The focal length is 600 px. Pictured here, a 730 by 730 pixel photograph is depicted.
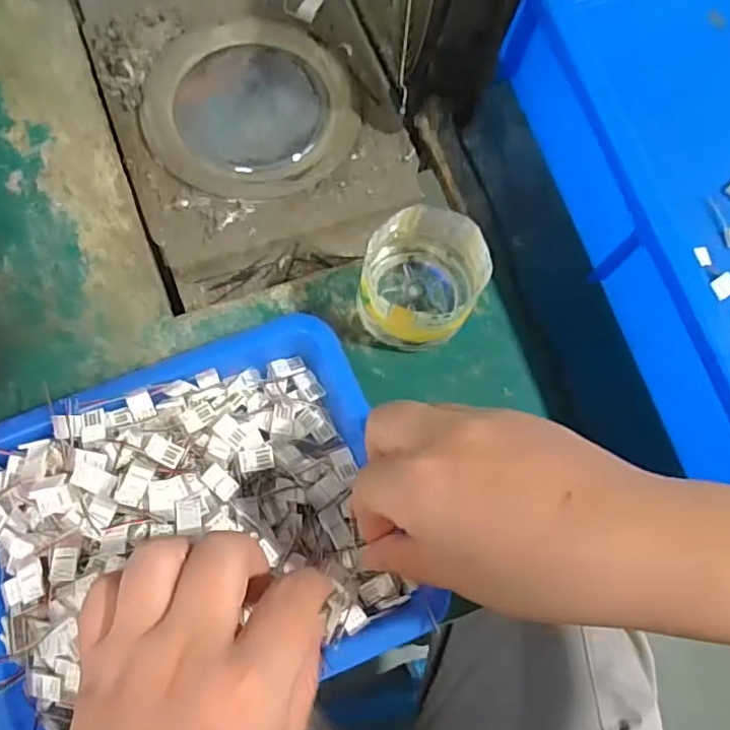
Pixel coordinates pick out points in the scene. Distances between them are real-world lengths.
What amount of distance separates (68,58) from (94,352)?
0.20 metres

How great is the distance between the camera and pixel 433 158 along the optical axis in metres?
0.40

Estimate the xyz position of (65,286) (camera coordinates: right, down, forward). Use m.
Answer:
(-0.174, -0.045, 0.337)

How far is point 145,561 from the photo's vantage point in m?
0.21

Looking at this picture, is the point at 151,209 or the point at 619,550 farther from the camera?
the point at 151,209

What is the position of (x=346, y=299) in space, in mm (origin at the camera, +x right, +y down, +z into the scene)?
(-12, -37, 358)

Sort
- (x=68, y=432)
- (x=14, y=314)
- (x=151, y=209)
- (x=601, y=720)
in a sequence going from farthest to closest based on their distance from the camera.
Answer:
(x=601, y=720)
(x=151, y=209)
(x=14, y=314)
(x=68, y=432)

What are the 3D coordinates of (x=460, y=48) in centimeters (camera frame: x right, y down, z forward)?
(4.8, -16.5, 34.4)

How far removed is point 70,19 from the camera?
39.7 centimetres

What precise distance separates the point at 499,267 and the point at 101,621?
0.949 feet

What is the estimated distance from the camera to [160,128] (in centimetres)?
37.7

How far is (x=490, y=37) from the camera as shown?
13.40 inches

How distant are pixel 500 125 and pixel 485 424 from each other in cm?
24.6

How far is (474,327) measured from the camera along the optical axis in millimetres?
364

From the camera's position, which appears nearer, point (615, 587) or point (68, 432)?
point (615, 587)

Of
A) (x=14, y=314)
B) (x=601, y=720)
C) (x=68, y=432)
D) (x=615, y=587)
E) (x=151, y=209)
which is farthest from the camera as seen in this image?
(x=601, y=720)

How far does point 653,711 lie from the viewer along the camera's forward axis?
18.97 inches

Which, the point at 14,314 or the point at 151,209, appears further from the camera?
the point at 151,209

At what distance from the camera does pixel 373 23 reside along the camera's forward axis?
1.390 feet

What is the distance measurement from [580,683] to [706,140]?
0.39 metres

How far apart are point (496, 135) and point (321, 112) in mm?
112

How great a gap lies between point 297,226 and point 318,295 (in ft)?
0.17

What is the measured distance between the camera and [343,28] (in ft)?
1.41
